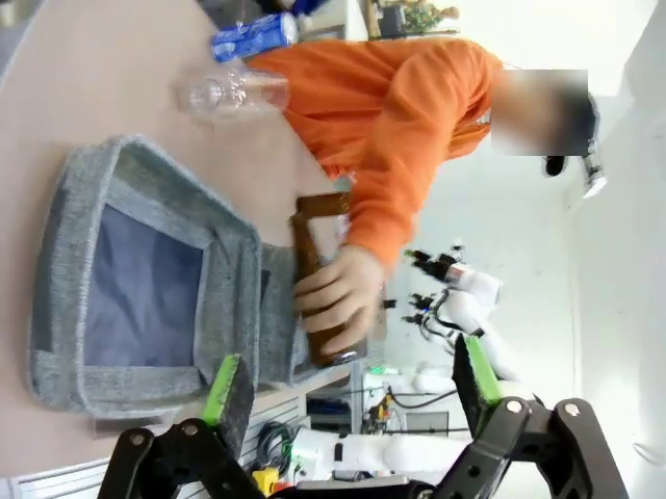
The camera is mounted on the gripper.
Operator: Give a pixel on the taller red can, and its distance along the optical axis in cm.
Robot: No taller red can in view, so I can't say.
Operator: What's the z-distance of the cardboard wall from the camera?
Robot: I can't answer that: there isn't a cardboard wall in the photo.
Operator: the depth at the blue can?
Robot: Roughly 47.2cm from the viewpoint.
